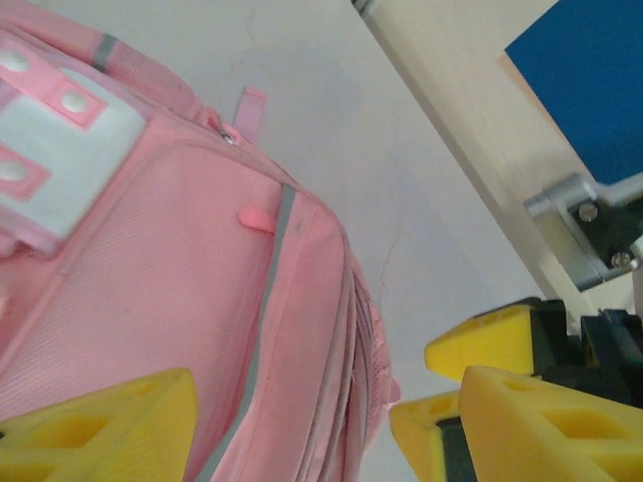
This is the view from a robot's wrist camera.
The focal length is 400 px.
[request] From where this photo was taken, how far away is the spot at pixel <496, 248> (centimetres)? A rough figure will do. Answer in JSON.
[reply] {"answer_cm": 58}
[request] From where this photo was taken, how far away is the spot at pixel <252, 37> (centimetres)? A rough figure will do. Answer in JSON.
[reply] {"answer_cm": 49}
[request] From where this photo was taken, how far away is the spot at pixel <240, 374> (centimetres)? A rough figure will do. Answer in JSON.
[reply] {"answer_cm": 23}
[request] From where this photo was taken, how far away is the spot at pixel <447, 390> (centimetres)? A rough figure will do. Answer in JSON.
[reply] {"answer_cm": 42}
